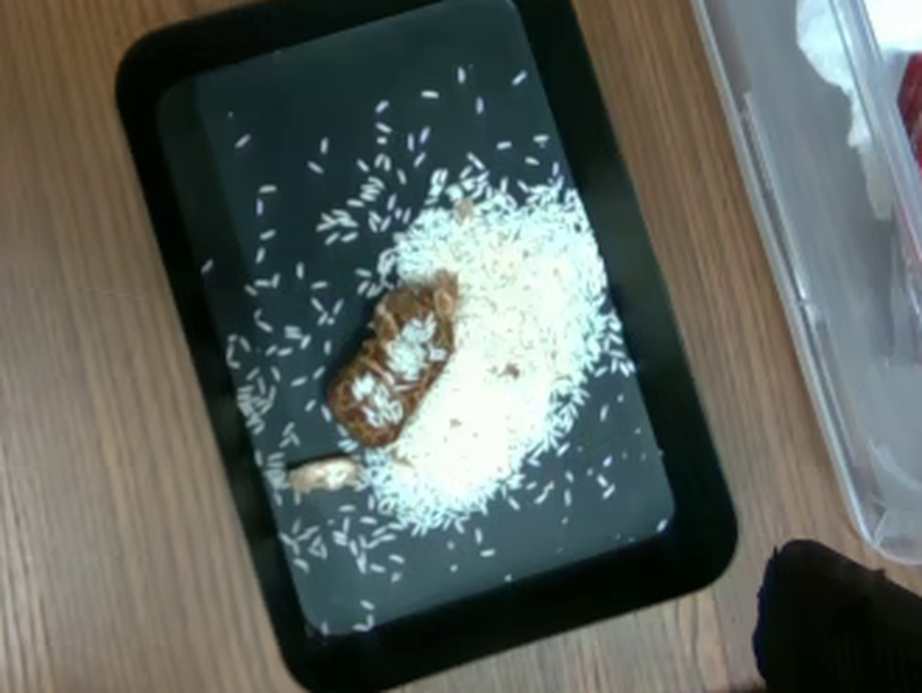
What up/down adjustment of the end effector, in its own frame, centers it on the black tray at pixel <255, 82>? 0.034 m down
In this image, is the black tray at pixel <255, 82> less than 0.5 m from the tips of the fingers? yes
